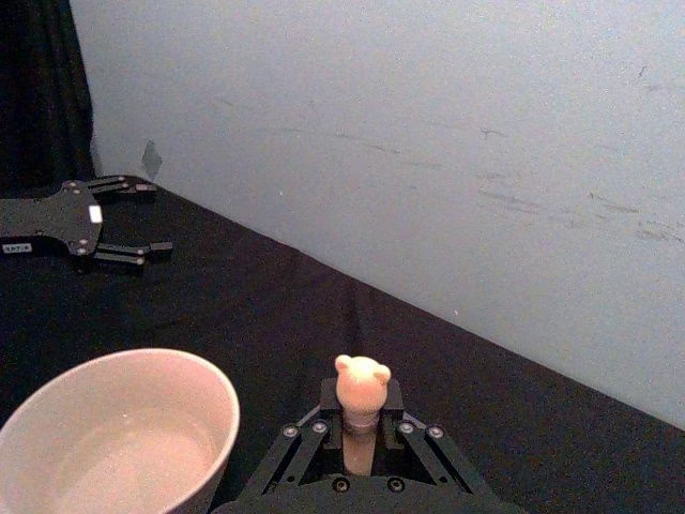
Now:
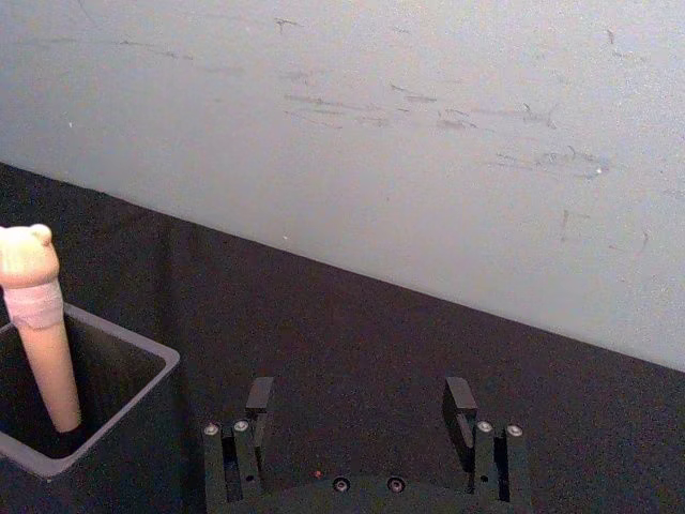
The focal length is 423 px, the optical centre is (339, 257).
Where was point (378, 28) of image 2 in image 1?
[584, 143]
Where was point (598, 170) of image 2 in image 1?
out of view
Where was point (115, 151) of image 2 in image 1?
[313, 218]
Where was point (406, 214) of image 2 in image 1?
[588, 311]
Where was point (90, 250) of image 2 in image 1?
[293, 303]
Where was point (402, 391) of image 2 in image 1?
[585, 494]
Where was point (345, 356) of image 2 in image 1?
[522, 443]
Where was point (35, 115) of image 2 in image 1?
[255, 183]
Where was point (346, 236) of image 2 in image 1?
[519, 320]
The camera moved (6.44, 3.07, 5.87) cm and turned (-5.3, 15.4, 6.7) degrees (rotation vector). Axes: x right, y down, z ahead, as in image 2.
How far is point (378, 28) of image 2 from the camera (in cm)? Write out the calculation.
In image 1: (584, 143)
Lens distortion: small
Corrected for the turn = (584, 143) rotated by (5.3, -15.4, -6.7) degrees = (439, 94)
Disparity in y = 94 - 28 = 66 px
Pixels from centre = 94 - 257 = -163 px
Depth = (focal length * move down - pixels from centre * move ahead) / disparity = (423 * 3.07 - (-163) * 5.87) / 66 = (1298.61 - (-956.81)) / 66 = 2255.42 / 66 = 34.2 cm
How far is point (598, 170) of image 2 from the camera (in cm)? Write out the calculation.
In image 1: out of view, so can't triangulate
Estimated depth: about 32.7 cm
